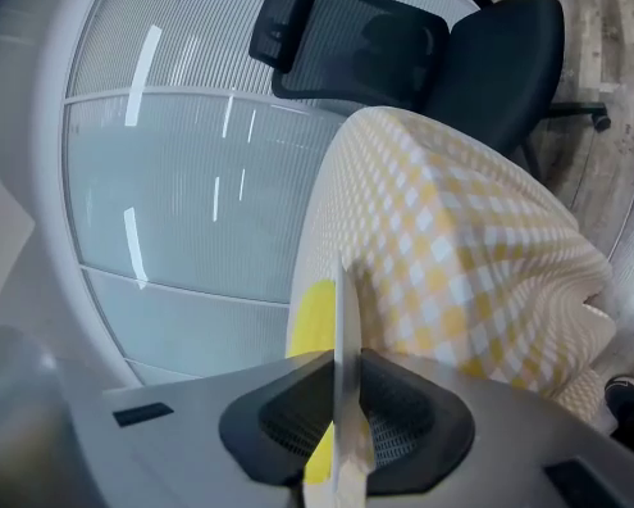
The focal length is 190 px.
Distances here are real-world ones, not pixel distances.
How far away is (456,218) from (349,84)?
0.75 m

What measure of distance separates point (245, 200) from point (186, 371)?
1.71 m

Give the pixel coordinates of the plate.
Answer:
(342, 313)

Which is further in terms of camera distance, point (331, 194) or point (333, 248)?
point (331, 194)

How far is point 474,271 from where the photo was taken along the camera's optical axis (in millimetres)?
63

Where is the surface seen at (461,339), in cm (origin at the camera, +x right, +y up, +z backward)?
(5.2, -3.2, -5.6)

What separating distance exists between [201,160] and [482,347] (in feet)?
3.49

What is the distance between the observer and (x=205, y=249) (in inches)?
39.42

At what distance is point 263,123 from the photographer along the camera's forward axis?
0.75 metres

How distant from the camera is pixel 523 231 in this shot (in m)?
0.08

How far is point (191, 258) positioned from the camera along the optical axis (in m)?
1.02

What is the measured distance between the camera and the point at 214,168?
2.703 feet

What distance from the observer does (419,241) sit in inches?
3.45

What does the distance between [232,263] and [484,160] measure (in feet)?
3.68

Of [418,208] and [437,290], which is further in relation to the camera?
[418,208]

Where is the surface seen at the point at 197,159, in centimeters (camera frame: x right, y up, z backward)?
(-56.0, 42.8, -79.6)

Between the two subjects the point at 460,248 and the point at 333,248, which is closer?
the point at 460,248

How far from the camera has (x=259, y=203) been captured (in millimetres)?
916
